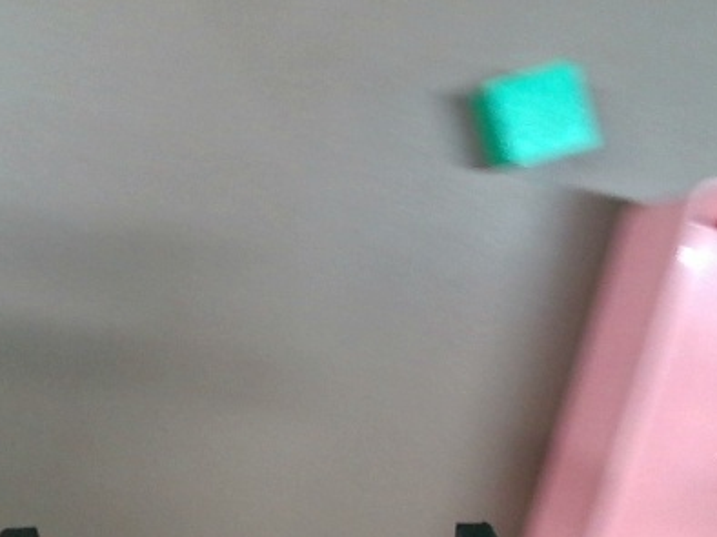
* **depth reading for the green cube near (x=537, y=113) (centimetres):** 39.4
* **the green cube near (x=537, y=113) grip opening (centimetres):** 6.5
